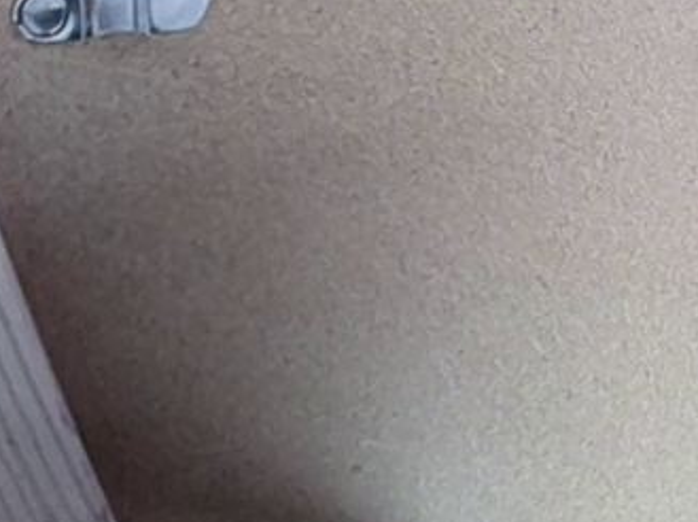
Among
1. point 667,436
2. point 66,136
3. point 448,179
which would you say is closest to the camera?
point 66,136

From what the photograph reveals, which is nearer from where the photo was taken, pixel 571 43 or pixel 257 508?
pixel 257 508

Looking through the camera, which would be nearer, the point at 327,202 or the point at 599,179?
the point at 327,202

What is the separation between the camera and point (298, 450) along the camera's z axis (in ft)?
0.32

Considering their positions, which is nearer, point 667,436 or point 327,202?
point 327,202

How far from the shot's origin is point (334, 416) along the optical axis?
0.324 ft

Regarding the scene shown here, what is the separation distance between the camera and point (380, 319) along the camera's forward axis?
0.332 ft

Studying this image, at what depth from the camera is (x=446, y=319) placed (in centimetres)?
10.6

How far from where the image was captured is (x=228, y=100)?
0.09 metres

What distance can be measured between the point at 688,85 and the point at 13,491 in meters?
0.14

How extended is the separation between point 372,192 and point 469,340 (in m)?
0.03

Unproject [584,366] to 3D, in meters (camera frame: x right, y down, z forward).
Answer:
(0.040, 0.017, 0.119)

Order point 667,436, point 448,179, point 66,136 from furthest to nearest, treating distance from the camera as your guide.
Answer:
point 667,436
point 448,179
point 66,136

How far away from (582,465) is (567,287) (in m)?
0.03

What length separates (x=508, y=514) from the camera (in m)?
0.11

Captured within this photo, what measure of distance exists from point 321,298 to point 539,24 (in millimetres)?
58

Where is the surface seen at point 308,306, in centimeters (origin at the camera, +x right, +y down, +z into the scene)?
(-0.5, 0.6, 9.7)

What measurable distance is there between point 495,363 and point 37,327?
0.219ft

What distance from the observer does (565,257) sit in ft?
0.38

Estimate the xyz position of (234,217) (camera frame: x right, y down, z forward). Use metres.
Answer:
(-0.015, -0.006, 0.092)

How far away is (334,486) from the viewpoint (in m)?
0.10

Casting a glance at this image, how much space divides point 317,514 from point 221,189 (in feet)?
0.15

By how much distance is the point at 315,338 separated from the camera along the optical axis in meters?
0.10
